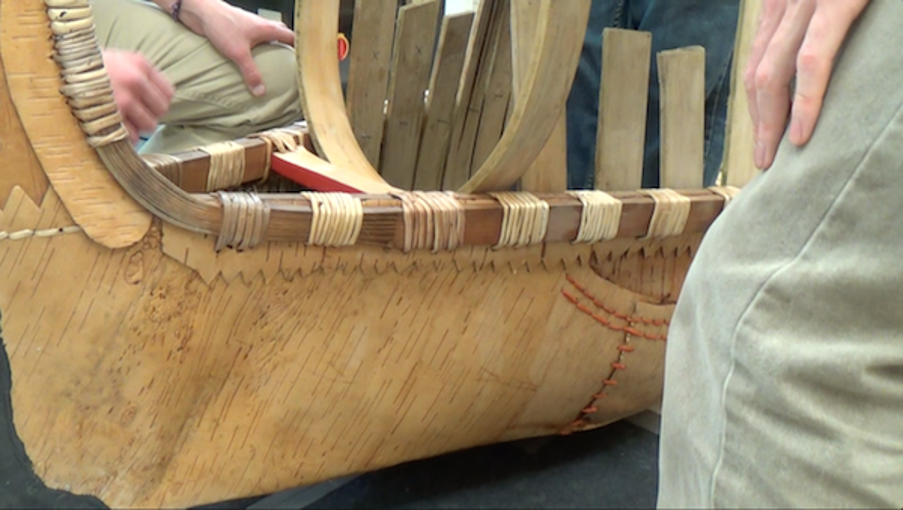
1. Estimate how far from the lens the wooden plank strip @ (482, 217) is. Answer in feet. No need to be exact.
around 6 ft
